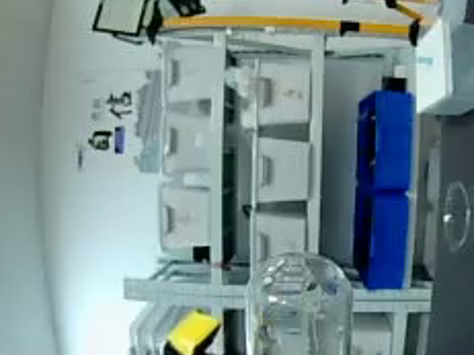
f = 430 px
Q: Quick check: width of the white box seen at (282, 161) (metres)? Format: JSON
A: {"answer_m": 0.2}
